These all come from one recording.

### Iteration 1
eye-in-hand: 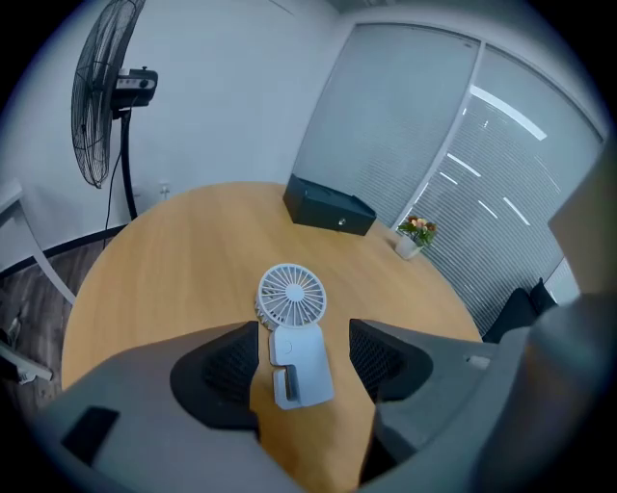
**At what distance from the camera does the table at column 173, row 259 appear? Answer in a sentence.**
It's about 147 mm away.


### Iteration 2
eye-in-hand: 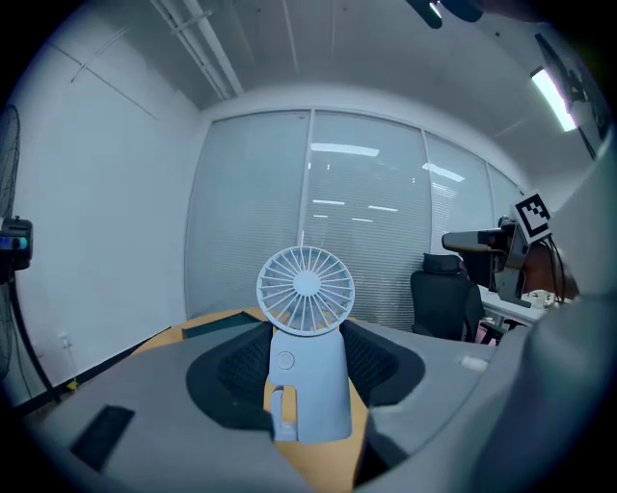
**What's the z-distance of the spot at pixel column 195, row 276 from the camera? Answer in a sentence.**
The depth is 1164 mm.

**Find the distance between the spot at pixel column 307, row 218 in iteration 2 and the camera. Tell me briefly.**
About 1099 mm from the camera.

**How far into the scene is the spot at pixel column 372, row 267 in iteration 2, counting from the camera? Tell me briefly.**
1067 mm or so.

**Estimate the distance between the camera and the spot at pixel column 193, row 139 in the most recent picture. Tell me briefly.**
About 1156 mm from the camera.

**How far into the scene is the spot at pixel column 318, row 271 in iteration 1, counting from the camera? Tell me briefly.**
Roughly 235 mm from the viewpoint.

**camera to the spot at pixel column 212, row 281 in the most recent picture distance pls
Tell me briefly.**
Looks like 1150 mm.

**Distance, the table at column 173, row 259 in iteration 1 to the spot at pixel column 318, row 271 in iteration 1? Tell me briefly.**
208 mm or so.

